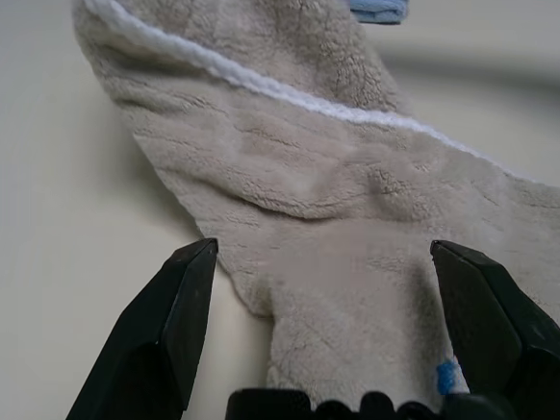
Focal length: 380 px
How far is pixel (380, 235) from where the picture was taken?
Answer: Looks like 6.8 in.
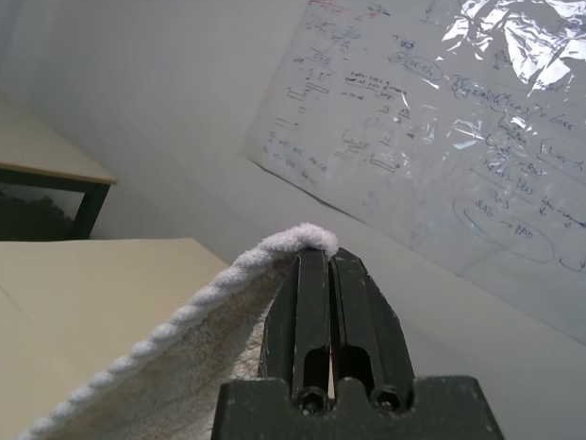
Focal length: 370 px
How far is pixel (405, 178) from where the picture was taken?
Answer: Looks like 43.7 in.
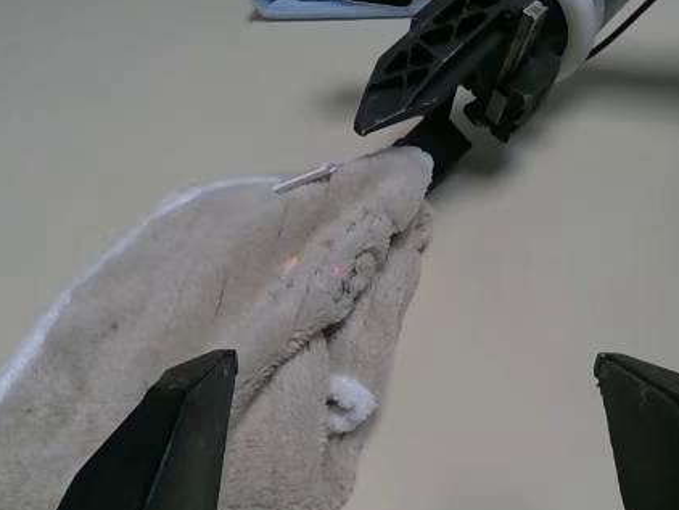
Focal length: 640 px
How far is pixel (396, 156) from where the picture was taken?
Answer: Looks like 10.9 in.
